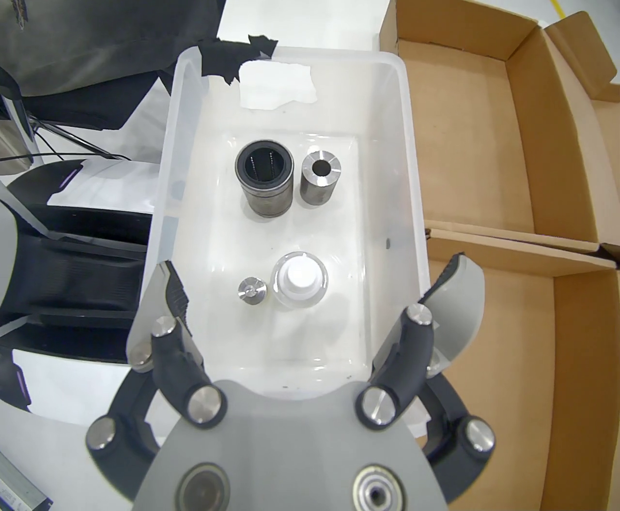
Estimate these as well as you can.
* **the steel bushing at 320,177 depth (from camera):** 8.7 inches
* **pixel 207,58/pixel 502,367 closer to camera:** Pixel 207,58
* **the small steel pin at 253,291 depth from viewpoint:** 8.6 inches
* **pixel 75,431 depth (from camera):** 18.9 inches
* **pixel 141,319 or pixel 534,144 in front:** Pixel 141,319
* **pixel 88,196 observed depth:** 19.1 inches
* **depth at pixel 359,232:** 10.5 inches
